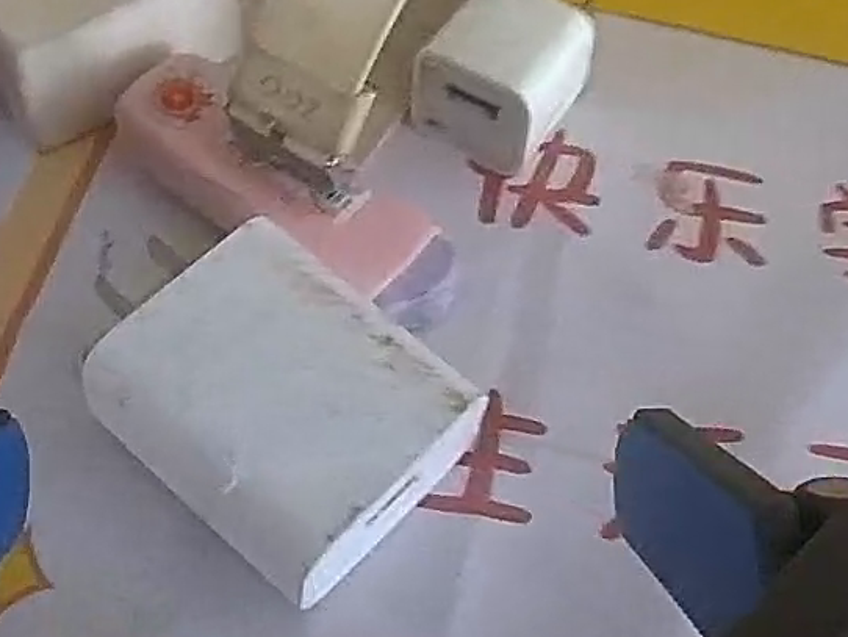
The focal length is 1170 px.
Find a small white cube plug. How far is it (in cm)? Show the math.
Pixel: (503, 72)
Edge pixels: (442, 28), (567, 115)
Size in pixels = √((567 - 442)² + (115 - 28)²) = 152 px
Real size ≈ 3.1 cm
Distance from the camera = focal length · real size / size in pixels = 1170 · 3.1 / 152 = 23.9 cm
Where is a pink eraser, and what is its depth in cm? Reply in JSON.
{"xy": [291, 190], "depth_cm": 21.6}
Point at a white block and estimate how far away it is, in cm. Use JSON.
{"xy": [96, 10], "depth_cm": 23.4}
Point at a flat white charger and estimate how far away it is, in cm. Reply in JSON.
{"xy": [291, 424], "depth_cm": 17.5}
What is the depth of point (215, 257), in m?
0.193
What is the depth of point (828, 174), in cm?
23.7
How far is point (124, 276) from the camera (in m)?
0.226
